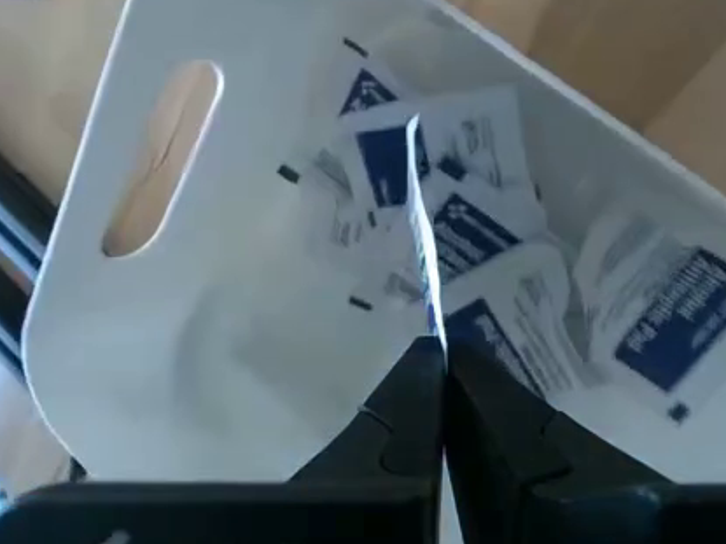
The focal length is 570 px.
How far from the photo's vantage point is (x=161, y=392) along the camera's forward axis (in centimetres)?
17.3

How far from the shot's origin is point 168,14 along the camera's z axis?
111mm

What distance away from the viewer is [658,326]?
0.148m

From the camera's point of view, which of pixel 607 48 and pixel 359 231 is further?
pixel 359 231

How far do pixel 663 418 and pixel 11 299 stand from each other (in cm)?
28.2

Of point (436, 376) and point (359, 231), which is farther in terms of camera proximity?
point (359, 231)

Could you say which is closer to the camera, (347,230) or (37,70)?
(347,230)

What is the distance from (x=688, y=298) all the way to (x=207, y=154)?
0.130 m

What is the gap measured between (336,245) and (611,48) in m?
0.095

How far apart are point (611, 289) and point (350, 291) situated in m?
0.078

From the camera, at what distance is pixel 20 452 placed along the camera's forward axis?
314 mm

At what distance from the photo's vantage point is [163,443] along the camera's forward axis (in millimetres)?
167

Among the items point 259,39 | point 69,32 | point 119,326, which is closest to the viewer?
point 259,39

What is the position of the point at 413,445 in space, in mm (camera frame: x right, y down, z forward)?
(6, 20, 64)

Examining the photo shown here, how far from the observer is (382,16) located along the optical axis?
5.52 inches

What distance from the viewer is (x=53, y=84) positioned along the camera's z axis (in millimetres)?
236

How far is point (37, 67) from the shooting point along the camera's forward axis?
0.782 ft

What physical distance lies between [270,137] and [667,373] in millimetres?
127

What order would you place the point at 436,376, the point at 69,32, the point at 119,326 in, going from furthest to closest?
the point at 69,32
the point at 119,326
the point at 436,376

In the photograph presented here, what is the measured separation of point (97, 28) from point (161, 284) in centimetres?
11.5

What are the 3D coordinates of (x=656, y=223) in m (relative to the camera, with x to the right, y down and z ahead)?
(0.077, -0.013, 0.143)

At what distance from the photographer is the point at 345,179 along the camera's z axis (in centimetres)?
16.6

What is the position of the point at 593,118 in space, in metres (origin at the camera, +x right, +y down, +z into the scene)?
(0.060, -0.040, 0.144)
